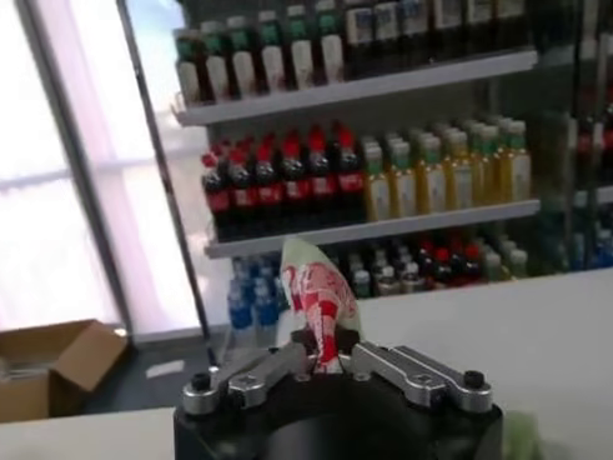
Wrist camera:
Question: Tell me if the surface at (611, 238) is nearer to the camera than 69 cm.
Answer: No.

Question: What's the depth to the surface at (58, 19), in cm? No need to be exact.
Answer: Roughly 153 cm.

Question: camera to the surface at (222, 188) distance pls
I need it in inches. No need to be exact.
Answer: Roughly 43 in.

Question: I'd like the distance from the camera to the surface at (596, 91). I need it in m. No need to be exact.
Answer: Roughly 0.88 m.

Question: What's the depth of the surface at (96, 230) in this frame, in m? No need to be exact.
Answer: Roughly 1.79 m.

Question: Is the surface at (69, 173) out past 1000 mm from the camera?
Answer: Yes.

